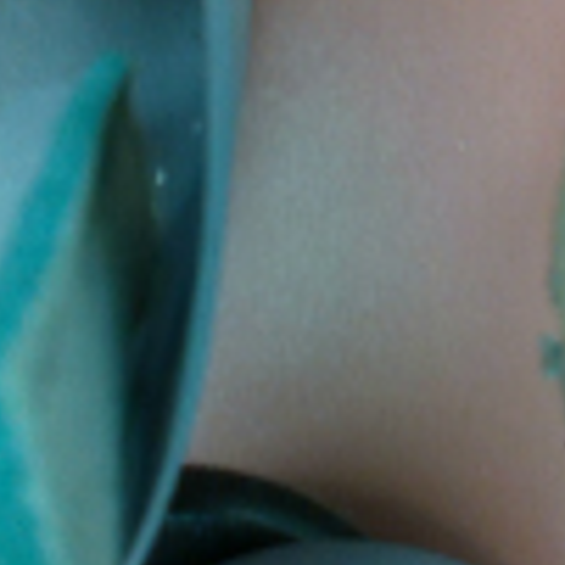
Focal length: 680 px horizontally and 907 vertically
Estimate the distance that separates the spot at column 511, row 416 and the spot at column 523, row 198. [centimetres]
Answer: 2.6 cm
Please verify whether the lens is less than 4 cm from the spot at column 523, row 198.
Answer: No
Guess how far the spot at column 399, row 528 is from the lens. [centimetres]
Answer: 10.8 cm
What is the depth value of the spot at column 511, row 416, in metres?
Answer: 0.102 m
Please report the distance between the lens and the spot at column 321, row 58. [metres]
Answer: 0.084 m
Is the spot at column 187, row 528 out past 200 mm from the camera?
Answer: No
